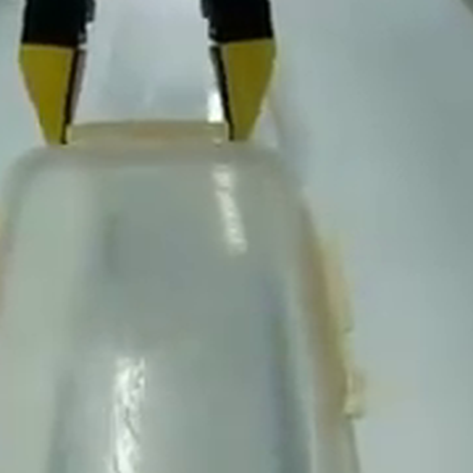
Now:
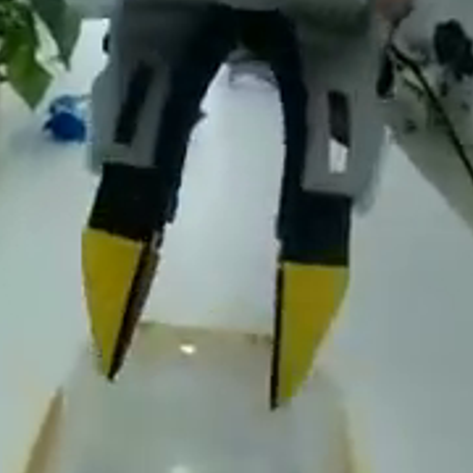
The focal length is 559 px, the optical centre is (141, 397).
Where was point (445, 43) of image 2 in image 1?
out of view
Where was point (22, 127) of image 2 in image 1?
out of view
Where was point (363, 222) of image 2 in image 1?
out of view
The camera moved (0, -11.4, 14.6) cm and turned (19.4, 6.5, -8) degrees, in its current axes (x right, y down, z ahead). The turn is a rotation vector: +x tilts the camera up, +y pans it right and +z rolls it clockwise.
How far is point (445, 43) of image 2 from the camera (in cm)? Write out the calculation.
In image 1: out of view, so can't triangulate
Estimated depth ≈ 279.7 cm
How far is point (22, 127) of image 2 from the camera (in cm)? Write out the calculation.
In image 1: out of view, so can't triangulate
Estimated depth ≈ 63.0 cm
